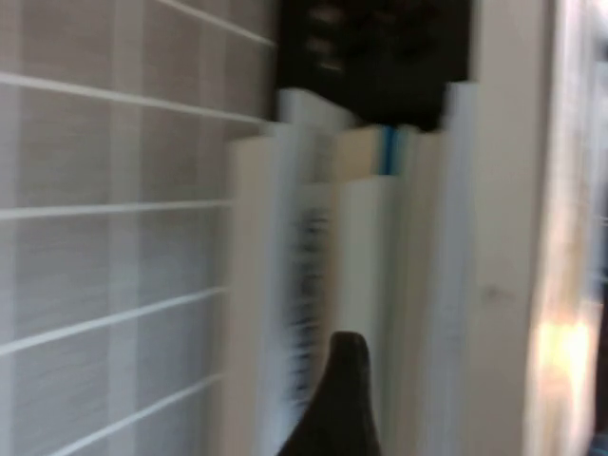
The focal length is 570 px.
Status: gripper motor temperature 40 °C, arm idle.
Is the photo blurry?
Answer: Yes, it is blurry.
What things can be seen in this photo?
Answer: A row of pale, book-like objects, a grey surface with white lines, and a dark rounded tip at the bottom.
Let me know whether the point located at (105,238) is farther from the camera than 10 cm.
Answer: yes
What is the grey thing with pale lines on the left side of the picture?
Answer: A grey surface with white stripes
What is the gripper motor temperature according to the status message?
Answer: The gripper motor temperature is 40 °C.
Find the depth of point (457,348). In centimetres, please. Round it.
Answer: 20
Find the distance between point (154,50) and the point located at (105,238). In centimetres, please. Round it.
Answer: 9
